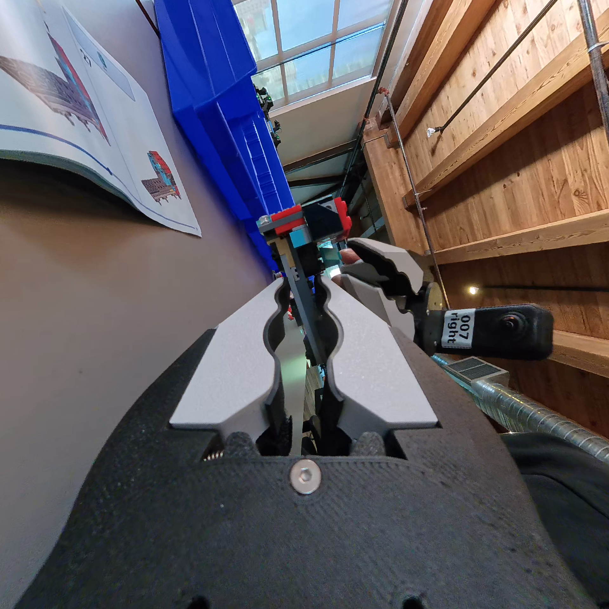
(1) How far off is the ceiling planks at (515, 176) from whoever took this picture in centimeters?
Solution: The ceiling planks at (515, 176) appears at a camera distance of 285.1 cm.
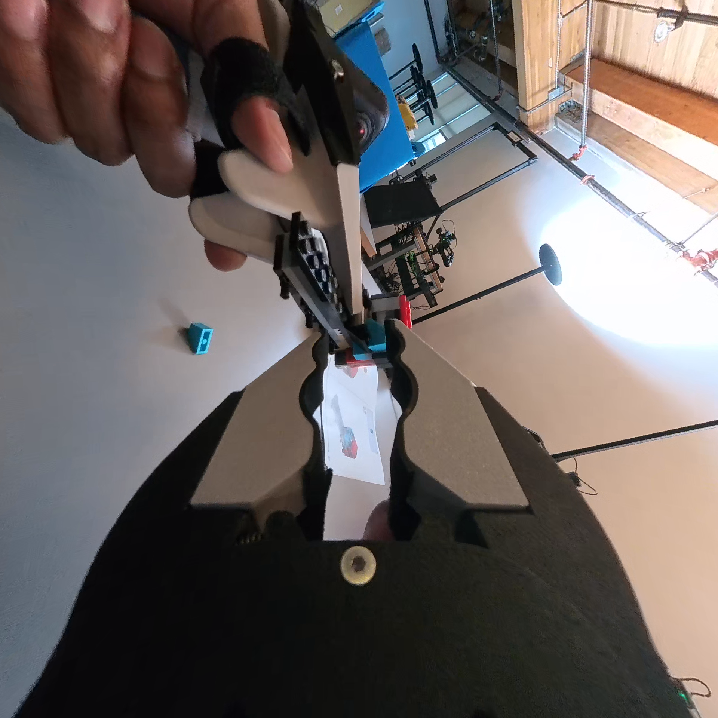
(2) How far off is the table at (77, 388) from whoever took this picture in centimeters?
Solution: The table at (77, 388) appears at a camera distance of 12.2 cm.
